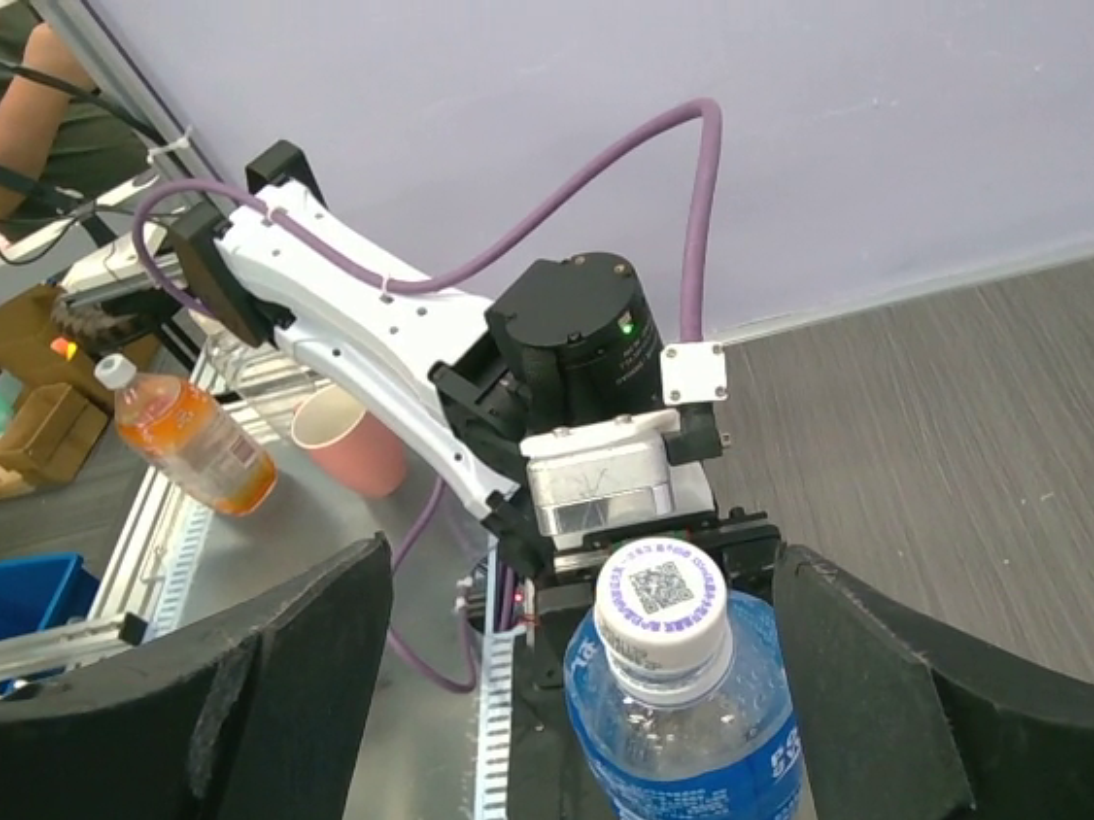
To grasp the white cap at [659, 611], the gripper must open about 28 millimeters.
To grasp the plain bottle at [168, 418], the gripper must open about 87 millimeters.
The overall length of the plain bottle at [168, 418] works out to 205 millimeters.
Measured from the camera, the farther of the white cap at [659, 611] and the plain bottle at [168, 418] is the plain bottle.
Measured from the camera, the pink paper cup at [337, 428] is 751 millimeters away.
